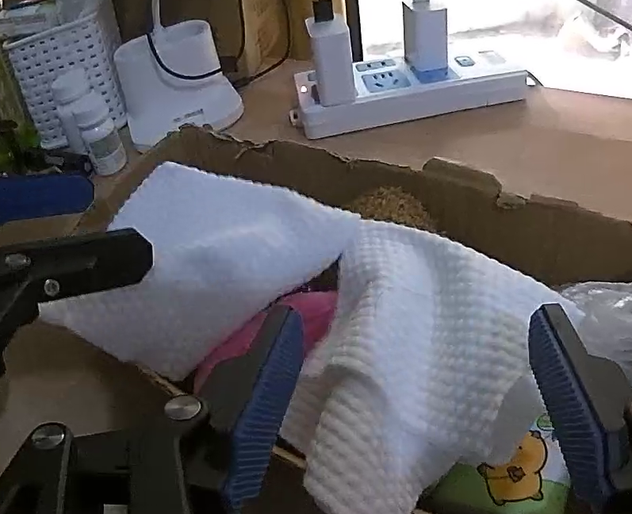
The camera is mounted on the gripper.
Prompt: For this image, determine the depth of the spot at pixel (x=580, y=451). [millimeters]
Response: It's about 75 mm away.

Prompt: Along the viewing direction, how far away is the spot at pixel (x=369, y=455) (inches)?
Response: The spot at pixel (x=369, y=455) sits about 4.7 in away.

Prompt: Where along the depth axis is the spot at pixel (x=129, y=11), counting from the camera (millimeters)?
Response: About 403 mm.

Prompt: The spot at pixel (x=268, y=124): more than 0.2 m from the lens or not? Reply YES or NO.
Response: YES

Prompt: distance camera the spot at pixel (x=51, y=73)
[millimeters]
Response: The spot at pixel (x=51, y=73) sits about 370 mm away.

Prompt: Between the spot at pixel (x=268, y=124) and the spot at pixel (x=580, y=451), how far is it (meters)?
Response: About 0.363 m.

